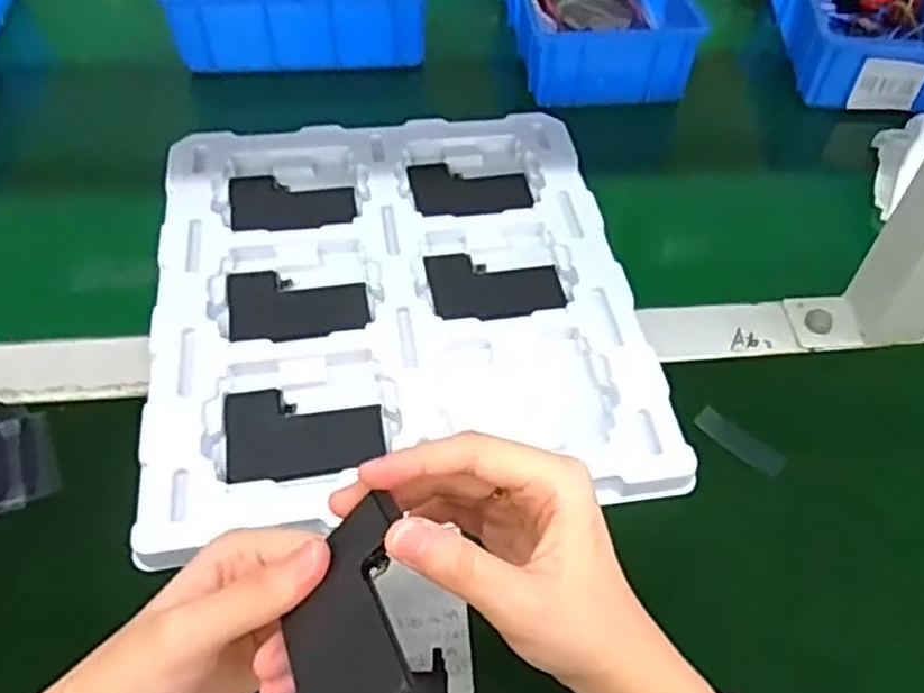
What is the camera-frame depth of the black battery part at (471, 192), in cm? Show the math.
Edges: (411, 189), (530, 189)
Actual size across the line of sight ≈ 8.2 cm
Size in pixels = 530 - 411 = 119 px
Focal length ≈ 780 px
Distance = focal length * actual size / size in pixels = 780 * 8.2 / 119 = 53.7 cm
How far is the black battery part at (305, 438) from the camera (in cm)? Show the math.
Edges: (225, 438), (383, 432)
Actual size across the line of sight ≈ 8.3 cm
Size in pixels = sqrt((383 - 225)^2 + (438 - 432)^2) = 158 px
Distance = focal length * actual size / size in pixels = 780 * 8.3 / 158 = 41.0 cm
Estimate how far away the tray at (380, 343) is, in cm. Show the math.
Edges: (137, 455), (696, 455)
Actual size across the line of sight ≈ 33.3 cm
Size in pixels = 696 - 137 = 559 px
Distance = focal length * actual size / size in pixels = 780 * 33.3 / 559 = 46.5 cm
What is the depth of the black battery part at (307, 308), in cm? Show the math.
Edges: (227, 306), (369, 306)
Actual size across the line of sight ≈ 8.3 cm
Size in pixels = 369 - 227 = 142 px
Distance = focal length * actual size / size in pixels = 780 * 8.3 / 142 = 45.6 cm
